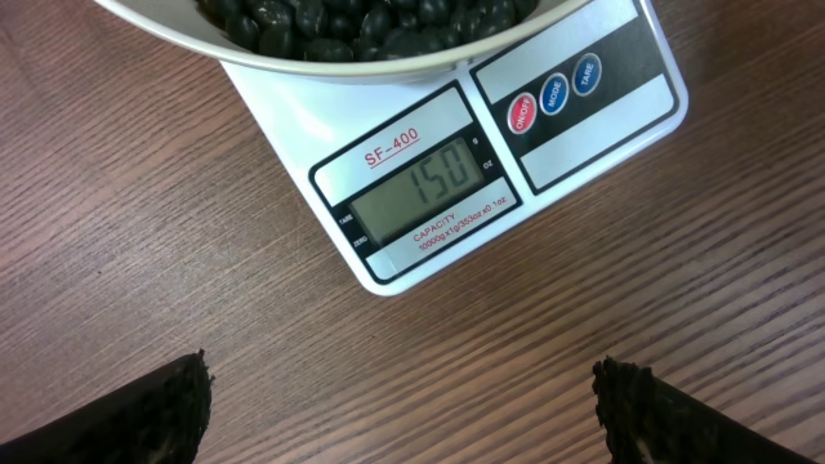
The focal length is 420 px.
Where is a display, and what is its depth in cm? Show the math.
Pixel: (410, 195)
Edge pixels: (363, 224), (472, 159)
Apparent size = sqrt((472 - 363)**2 + (224 - 159)**2) = 127 px
True size ~ 5.0 cm
Depth = focal length * true size / apparent size = 420 * 5.0 / 127 = 16.5 cm
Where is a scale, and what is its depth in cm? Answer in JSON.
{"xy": [426, 161], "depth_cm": 16.3}
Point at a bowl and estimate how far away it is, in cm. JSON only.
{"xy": [187, 31], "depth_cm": 8.3}
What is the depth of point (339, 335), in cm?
19.1
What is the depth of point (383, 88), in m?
0.16
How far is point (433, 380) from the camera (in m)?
0.19
